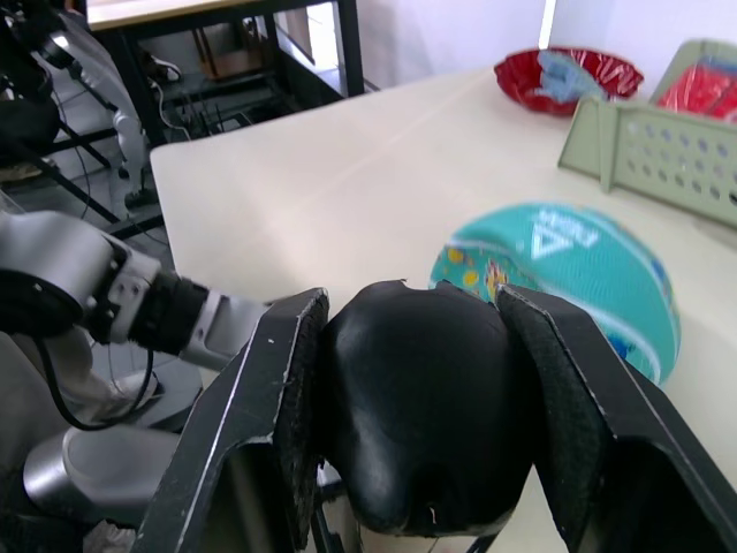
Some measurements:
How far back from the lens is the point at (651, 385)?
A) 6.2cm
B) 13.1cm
A
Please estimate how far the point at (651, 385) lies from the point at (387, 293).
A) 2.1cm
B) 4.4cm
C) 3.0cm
B
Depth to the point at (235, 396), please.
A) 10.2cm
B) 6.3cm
B
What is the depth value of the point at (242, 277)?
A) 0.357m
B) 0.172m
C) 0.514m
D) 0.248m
C
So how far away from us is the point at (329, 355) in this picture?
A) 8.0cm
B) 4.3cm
A
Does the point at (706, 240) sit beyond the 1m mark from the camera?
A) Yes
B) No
B
